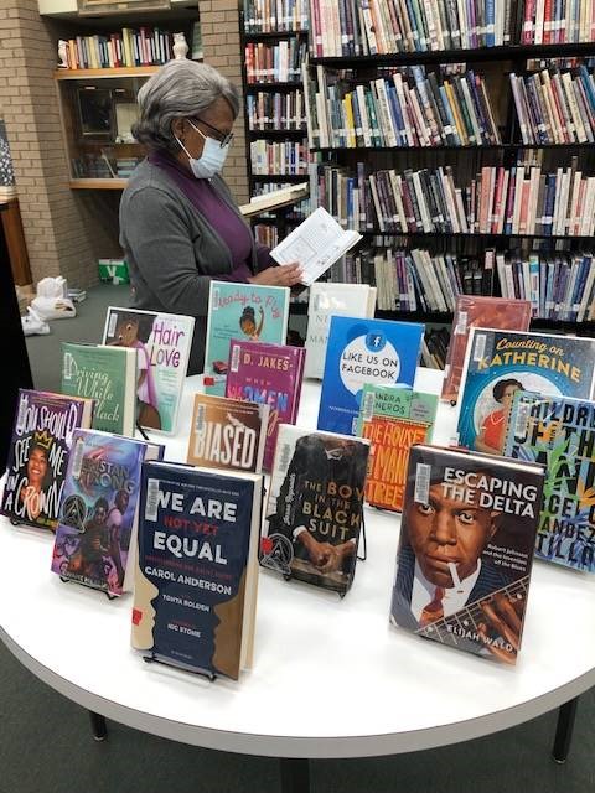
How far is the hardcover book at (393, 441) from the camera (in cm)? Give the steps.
Opposite edges: (402, 387), (382, 509)
Physical span ≈ 22.0 cm
Apparent span = √((402 − 382)² + (509 − 387)²) = 124 px
Focal length ≈ 620 px
Depth = focal length × physical span ÷ apparent span = 620 × 22.0 ÷ 124 = 110.0 cm
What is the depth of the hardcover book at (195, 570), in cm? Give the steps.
Opposite edges: (202, 467), (190, 671)
Physical span ≈ 26.2 cm
Apparent span = √((202 − 190)² + (671 − 467)²) = 204 px
Depth = focal length × physical span ÷ apparent span = 620 × 26.2 ÷ 204 = 79.6 cm
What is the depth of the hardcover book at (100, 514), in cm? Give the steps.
Opposite edges: (120, 436), (82, 585)
Physical span ≈ 23.5 cm
Apparent span = √((120 − 82)² + (585 − 436)²) = 154 px
Depth = focal length × physical span ÷ apparent span = 620 × 23.5 ÷ 154 = 94.6 cm
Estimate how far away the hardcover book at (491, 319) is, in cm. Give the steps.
Opposite edges: (474, 296), (454, 405)
Physical span ≈ 25.7 cm
Apparent span = √((474 − 454)² + (405 − 296)²) = 111 px
Depth = focal length × physical span ÷ apparent span = 620 × 25.7 ÷ 111 = 143.5 cm
